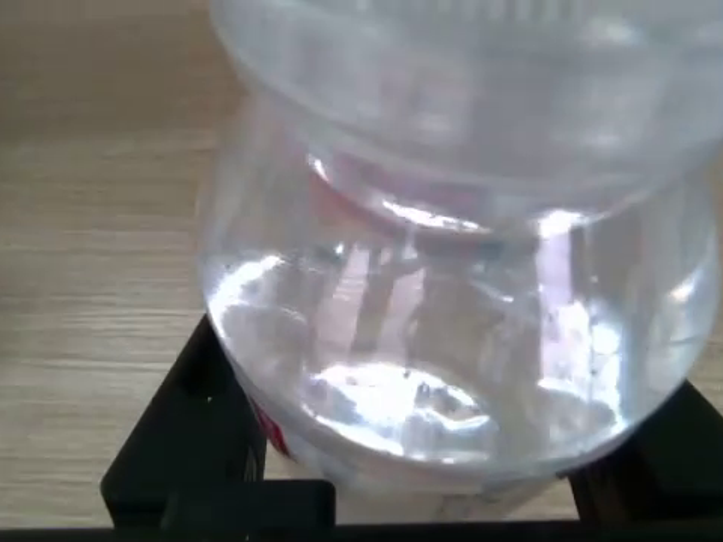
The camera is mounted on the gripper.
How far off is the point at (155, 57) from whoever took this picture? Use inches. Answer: 12.0in.
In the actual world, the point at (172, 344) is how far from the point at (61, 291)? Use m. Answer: 0.071m.
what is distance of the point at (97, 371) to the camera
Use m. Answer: 0.236m.
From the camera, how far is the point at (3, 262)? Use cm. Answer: 26.2cm.
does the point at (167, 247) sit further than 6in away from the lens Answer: Yes.
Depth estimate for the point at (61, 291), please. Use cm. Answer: 25.3cm.
